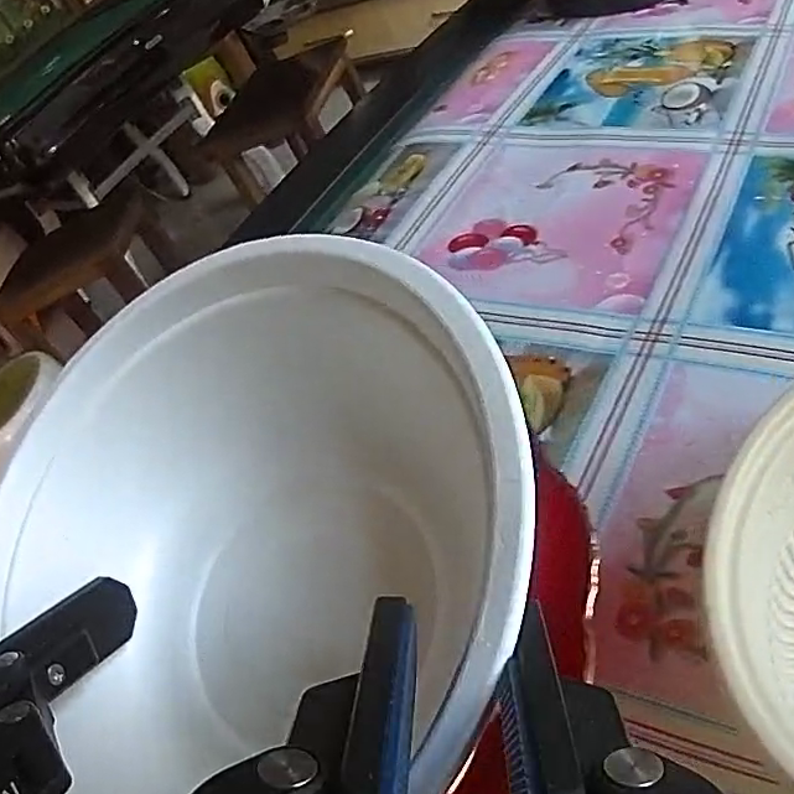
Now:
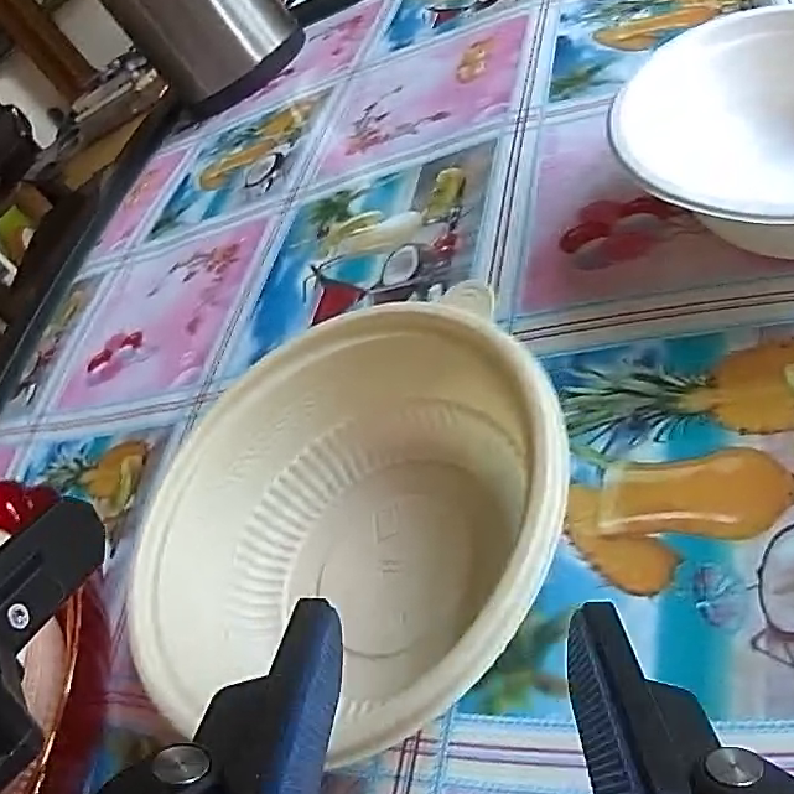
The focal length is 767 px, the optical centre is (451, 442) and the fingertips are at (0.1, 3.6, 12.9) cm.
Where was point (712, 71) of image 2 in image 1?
out of view
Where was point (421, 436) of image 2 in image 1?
out of view
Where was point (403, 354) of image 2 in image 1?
out of view
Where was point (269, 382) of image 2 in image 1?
out of view
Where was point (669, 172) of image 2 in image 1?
out of view
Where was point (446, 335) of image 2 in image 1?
out of view
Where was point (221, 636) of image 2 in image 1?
[766, 636]
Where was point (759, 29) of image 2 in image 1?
out of view
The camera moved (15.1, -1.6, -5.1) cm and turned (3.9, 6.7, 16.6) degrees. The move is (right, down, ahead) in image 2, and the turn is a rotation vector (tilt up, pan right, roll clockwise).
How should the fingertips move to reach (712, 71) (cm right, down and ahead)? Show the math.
Match in image 1: out of view, so can't triangulate
Depth ≈ 26.0 cm
Right of the camera ≈ 10.2 cm
Down from the camera ≈ -14.4 cm
From the fingertips = (right, down, depth) − fingertips = (10.2, -14.4, 26.0) − (0.1, 3.6, 12.9) = (10.1, -18.0, 13.1) cm
Would closing now pinch that exact spot? no
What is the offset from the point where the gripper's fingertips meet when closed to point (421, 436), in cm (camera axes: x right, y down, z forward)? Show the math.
Match in image 1: out of view, so can't triangulate
Depth ≈ 26.0 cm
Right of the camera = (x − centre x) × depth / focal length = (421 − 451) × 26.0 / 767 = -1.0 cm
Down from the camera = (y − centre y) × depth / focal length = (436 − 442) × 26.0 / 767 = -0.2 cm
From the fingertips = (right, down, depth) − fingertips = (-1.0, -0.2, 26.0) − (0.1, 3.6, 12.9) = (-1.1, -3.8, 13.1) cm
Would closing now pinch that exact spot? no
